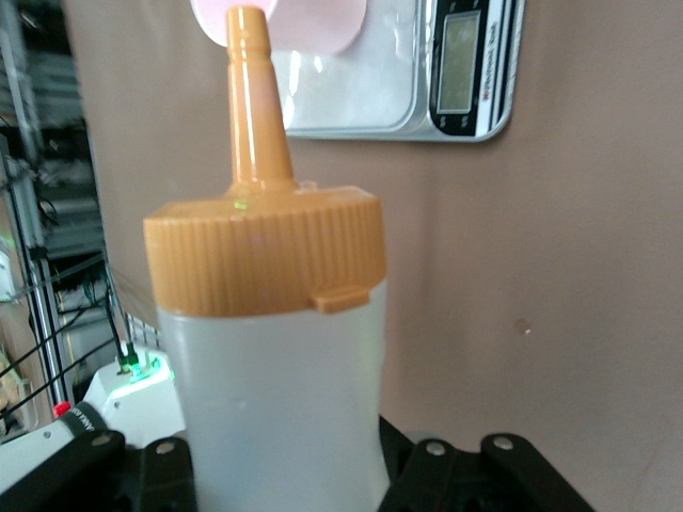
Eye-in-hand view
Depth reading at pixel (406, 380) (inches)?
13.8

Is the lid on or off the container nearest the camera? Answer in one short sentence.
The lid is on.

How far does the spot at (321, 27) lie from the point of view of this shot (inches)?
9.5

Work out how far the sauce bottle at (272, 353) is from pixel (406, 380). Give it in inches.
11.3

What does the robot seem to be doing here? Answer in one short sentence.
The gripper seems to be holding or grasping a squeeze bottle near a digital scale.

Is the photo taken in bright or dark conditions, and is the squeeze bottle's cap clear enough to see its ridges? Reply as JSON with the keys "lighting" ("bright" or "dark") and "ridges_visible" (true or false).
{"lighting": "bright", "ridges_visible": true}

What depth does the camera see the sauce bottle at (272, 353) at (inches)?
3.4

